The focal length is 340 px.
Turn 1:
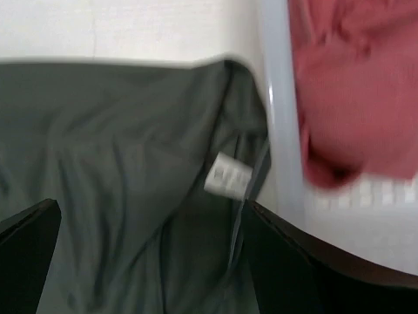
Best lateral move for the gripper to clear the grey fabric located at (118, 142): right.
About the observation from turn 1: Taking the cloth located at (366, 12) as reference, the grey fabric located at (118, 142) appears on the left side in the photo.
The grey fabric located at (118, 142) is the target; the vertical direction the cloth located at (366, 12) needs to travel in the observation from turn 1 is down.
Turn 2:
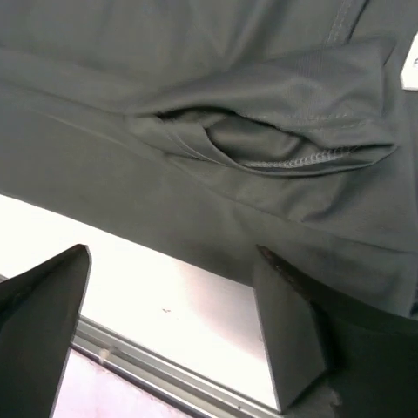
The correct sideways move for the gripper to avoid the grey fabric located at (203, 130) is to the left.
